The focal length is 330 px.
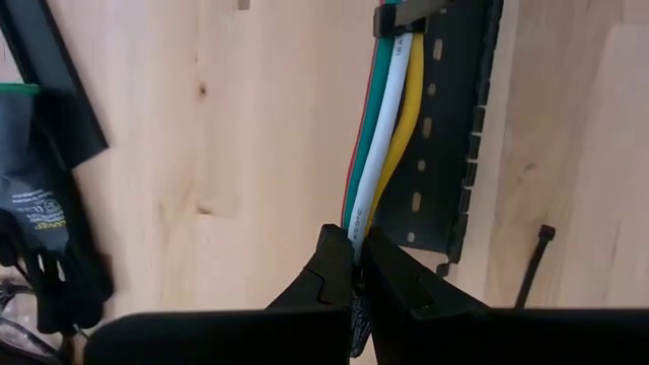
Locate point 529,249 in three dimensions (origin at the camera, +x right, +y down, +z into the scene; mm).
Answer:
(131, 41, 210)

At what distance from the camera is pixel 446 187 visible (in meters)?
0.21

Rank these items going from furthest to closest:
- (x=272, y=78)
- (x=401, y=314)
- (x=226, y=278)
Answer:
(x=226, y=278) → (x=272, y=78) → (x=401, y=314)

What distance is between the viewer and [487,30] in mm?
201

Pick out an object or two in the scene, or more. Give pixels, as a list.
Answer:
- spare tie (532, 266)

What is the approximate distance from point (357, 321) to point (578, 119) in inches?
7.64

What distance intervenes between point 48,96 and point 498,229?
38.5 centimetres

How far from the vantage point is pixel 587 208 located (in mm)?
200

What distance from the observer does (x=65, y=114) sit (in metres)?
0.29

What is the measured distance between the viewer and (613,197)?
0.643 ft

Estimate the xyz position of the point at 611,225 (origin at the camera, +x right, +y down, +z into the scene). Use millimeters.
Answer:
(174, 24, 197)

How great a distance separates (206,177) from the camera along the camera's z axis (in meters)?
0.26

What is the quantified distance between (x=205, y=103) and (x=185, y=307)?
174 mm

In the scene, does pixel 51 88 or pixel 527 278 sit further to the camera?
pixel 51 88

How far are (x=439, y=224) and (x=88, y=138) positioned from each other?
0.978 ft

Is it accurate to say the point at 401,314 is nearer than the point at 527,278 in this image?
Yes

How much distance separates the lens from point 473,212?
0.22 meters

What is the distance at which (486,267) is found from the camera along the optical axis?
0.22m
